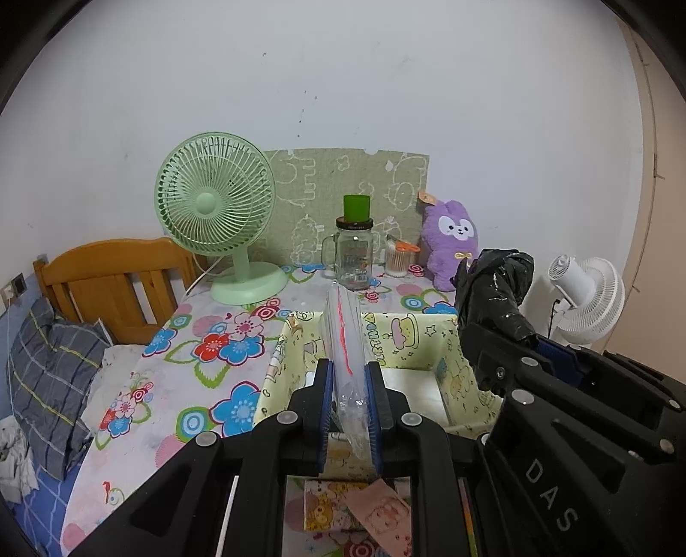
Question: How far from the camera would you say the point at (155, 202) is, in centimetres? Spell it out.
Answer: thirty-three centimetres

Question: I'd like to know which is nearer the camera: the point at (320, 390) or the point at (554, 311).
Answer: the point at (320, 390)

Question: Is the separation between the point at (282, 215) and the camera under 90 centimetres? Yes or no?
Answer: yes

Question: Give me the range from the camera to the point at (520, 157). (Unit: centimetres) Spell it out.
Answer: fifty-two centimetres

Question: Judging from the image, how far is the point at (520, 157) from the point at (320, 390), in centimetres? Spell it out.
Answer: seventy-six centimetres

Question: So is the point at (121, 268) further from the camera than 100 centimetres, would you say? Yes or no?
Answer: no

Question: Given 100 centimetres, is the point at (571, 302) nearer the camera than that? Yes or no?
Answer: yes

